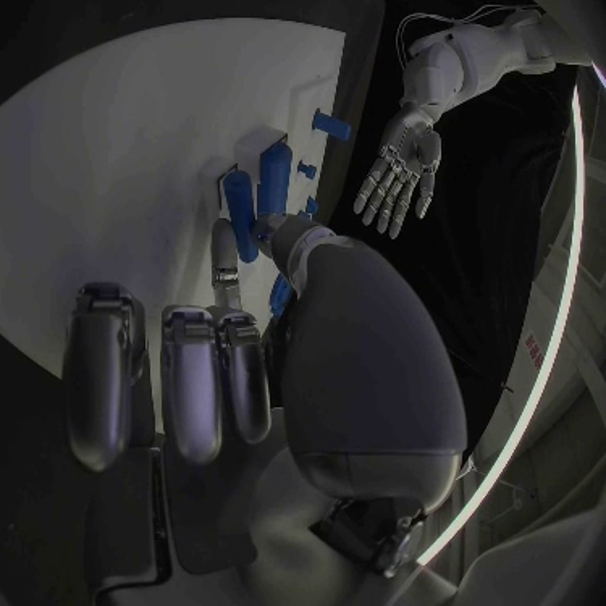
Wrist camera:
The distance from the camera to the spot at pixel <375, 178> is 11.8 in.
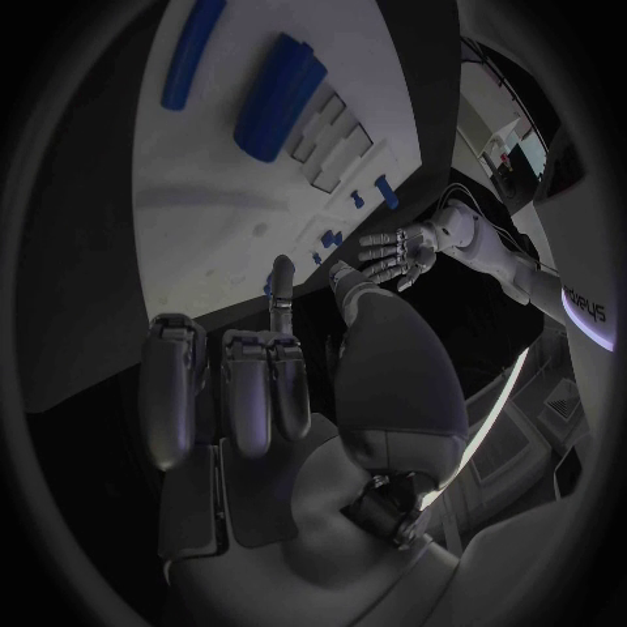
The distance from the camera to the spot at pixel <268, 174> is 5.6 in.
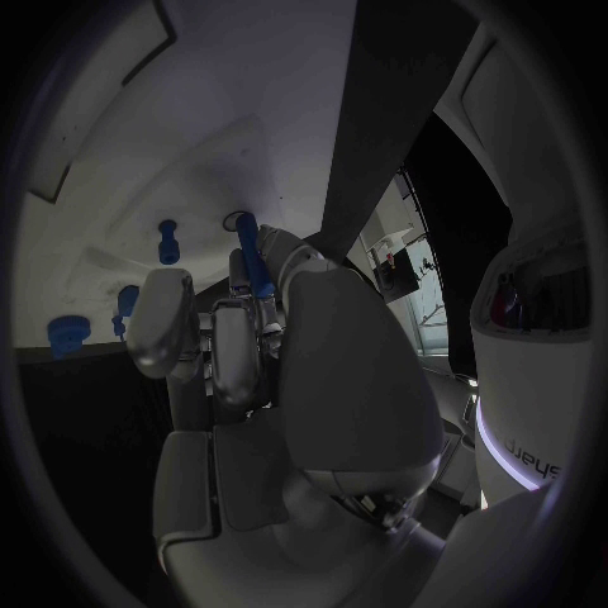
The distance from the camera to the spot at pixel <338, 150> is 4.1 in.
